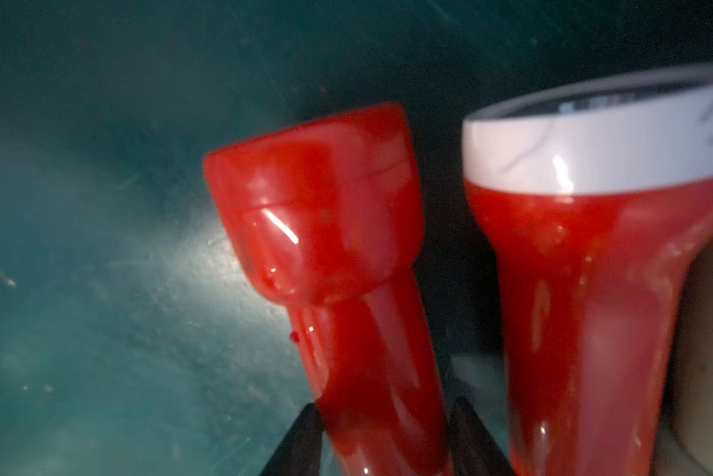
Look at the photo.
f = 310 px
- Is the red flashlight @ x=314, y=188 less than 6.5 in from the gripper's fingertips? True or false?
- True.
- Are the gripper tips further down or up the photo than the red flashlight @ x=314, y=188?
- Down.
